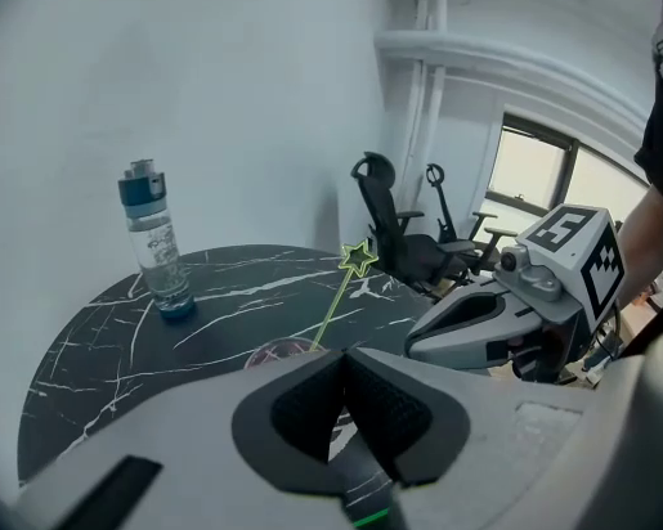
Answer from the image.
distance camera the spot at (255,319)
Answer in mm. Format: JSON Answer: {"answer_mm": 331}
Which is closer to the camera if you compare the spot at (344,328) and the spot at (289,229)? Format: JSON Answer: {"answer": "spot at (344,328)"}
What's the distance to the spot at (292,238) from the camera position, in mm? Format: JSON Answer: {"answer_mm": 1100}
Work out how far the spot at (435,185) is from the camera's viewpoint. Answer in mm. Format: JSON Answer: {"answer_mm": 1291}
how far away is the spot at (455,260) from the camera in this shot
Answer in mm. Format: JSON Answer: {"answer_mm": 1135}
The spot at (492,326) — depth, in mm? Format: JSON Answer: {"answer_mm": 113}
how far the spot at (344,328) from the spot at (292,238)
Answer in mm. Format: JSON Answer: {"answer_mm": 845}
